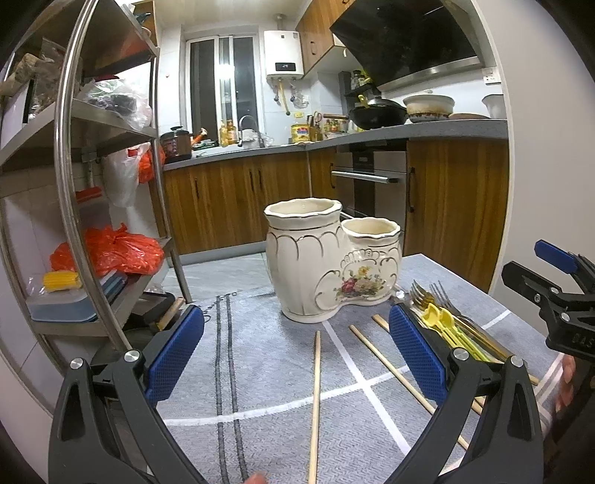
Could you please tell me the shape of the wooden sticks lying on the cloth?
Long, thin and straight

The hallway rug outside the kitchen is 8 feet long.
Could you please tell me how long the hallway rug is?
8 feet

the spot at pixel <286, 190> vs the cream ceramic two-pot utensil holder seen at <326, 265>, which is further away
The spot at pixel <286, 190>.

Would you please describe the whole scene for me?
A cream double pot with a floral decoration stands on a grey cloth with white and dark stripes, with chopsticks, forks and yellow-handled utensils lying nearby. Behind it are wooden kitchen cabinets, a grey counter, a range hood and a window, while a metal shelf on the left holds plastic bags and containers. Black gripper parts with blue pads show in the foreground.

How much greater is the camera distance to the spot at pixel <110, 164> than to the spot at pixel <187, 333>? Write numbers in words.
Sixty centimetres.

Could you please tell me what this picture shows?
It shows a kitchen seen from a gripper's camera, with a cream ceramic double pot, chopsticks and other utensils lying on a grey cloth.

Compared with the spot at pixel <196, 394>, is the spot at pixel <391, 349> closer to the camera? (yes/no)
No.

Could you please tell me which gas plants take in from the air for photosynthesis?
Carbon dioxide

